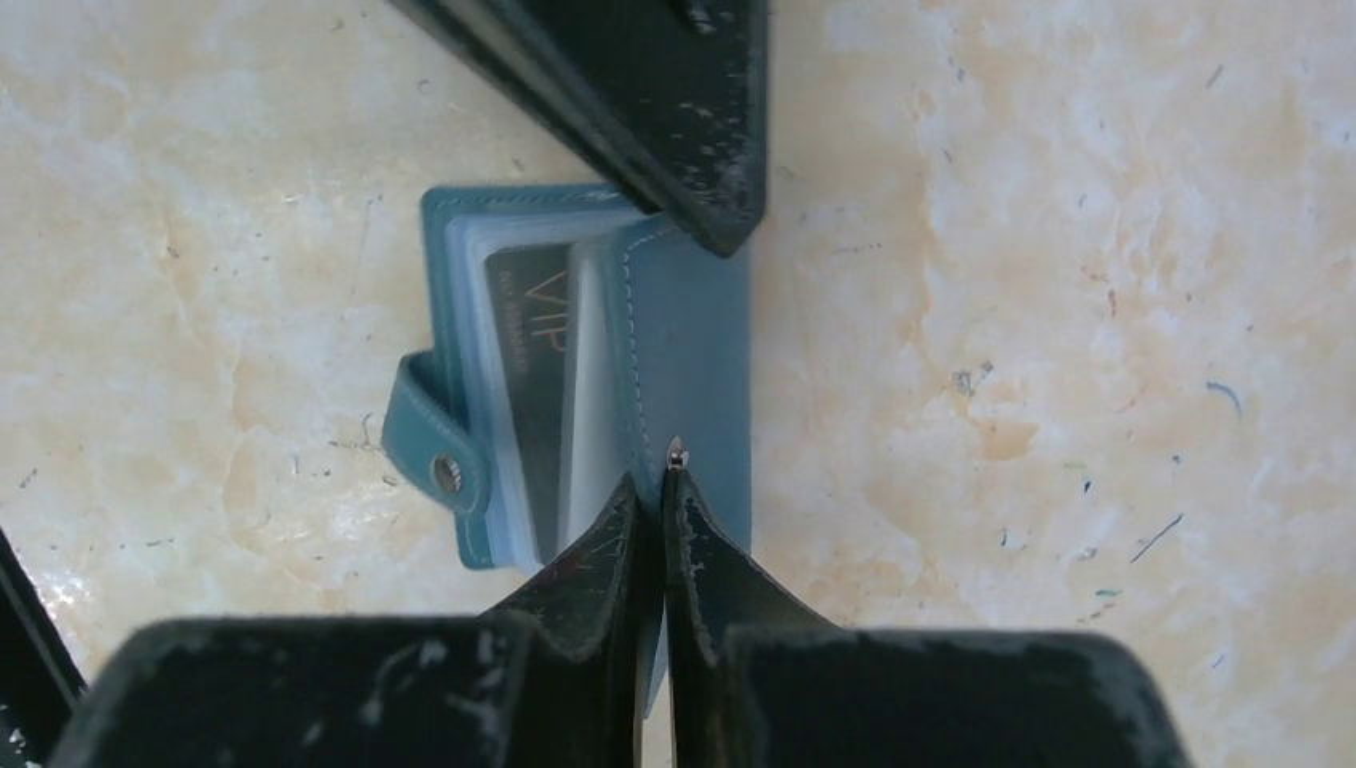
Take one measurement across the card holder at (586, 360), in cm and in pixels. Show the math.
Physical size ≈ 9.1 cm
Edge pixels: (395, 380), (747, 377)
Size in the image = √((747 − 395)² + (380 − 377)²) = 352 px
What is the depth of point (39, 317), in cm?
16.5
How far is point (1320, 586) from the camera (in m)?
0.265
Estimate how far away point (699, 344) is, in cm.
16.5
